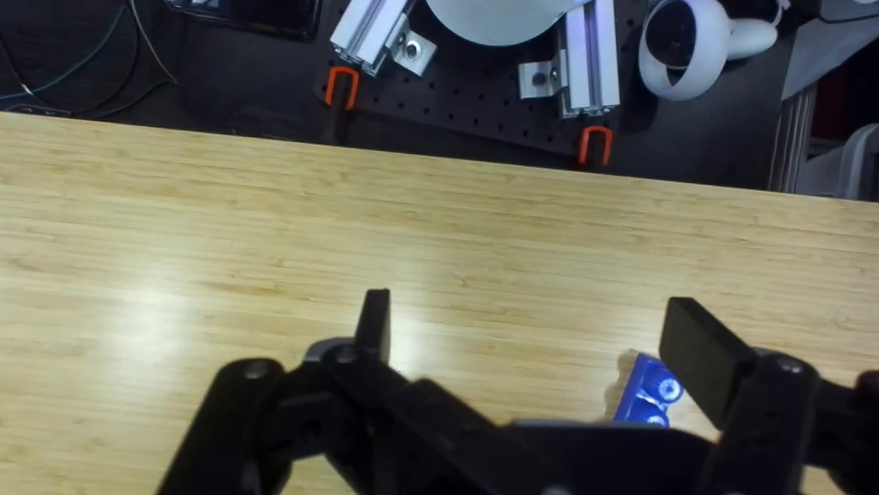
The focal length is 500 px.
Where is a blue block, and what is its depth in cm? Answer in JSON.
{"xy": [643, 392], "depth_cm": 42.9}
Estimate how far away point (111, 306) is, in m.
0.441
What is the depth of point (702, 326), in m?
0.137
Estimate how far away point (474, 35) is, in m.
0.451
